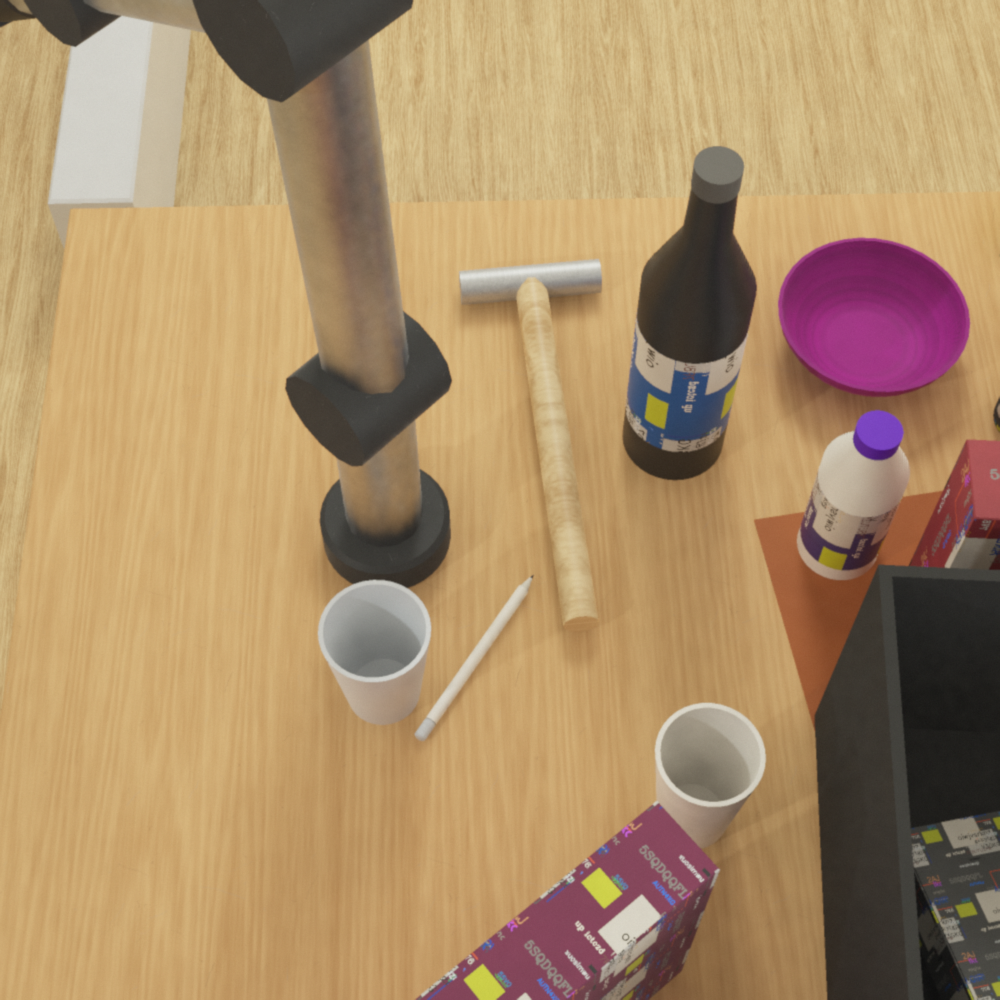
Compare the depth of the bowl @ (873, 316) and point (855, 480). Which is farther?
Answer:
bowl @ (873, 316)
Calculate the distance from point (974, 556) to the bottle @ (854, 498). Report lengths in centimeters. Number only.
Answer:
9.0
Is the pen @ (472, 661) nearer than 200 centimetres to the camera or not? True or false?
Answer:
True
What's the camera depth reading for the bottle @ (854, 498)? Report lengths in centimeters. Number only.
Answer:
108.3
